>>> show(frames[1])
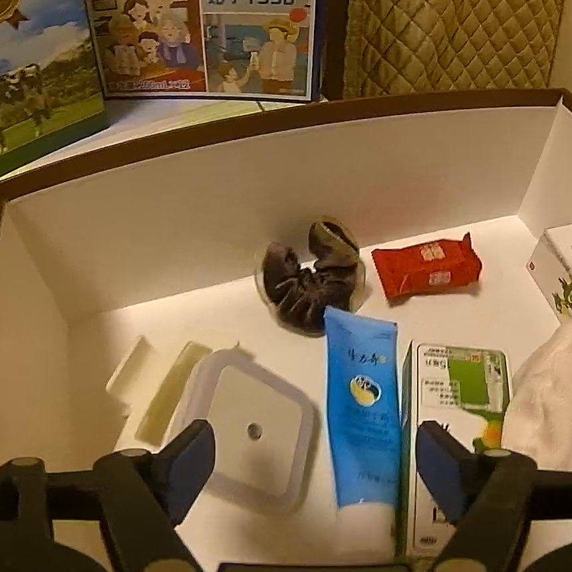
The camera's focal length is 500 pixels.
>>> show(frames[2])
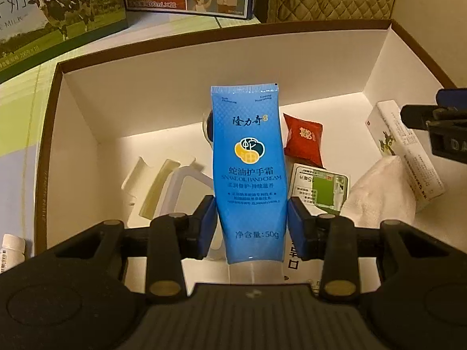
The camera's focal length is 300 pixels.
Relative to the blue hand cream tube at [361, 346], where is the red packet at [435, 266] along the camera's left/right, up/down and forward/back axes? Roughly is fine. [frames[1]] Right: 47 millimeters, then up: 48 millimeters, then forward: 17 millimeters
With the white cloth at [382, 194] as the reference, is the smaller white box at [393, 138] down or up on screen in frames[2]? Up
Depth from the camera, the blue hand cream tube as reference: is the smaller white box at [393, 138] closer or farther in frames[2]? Farther
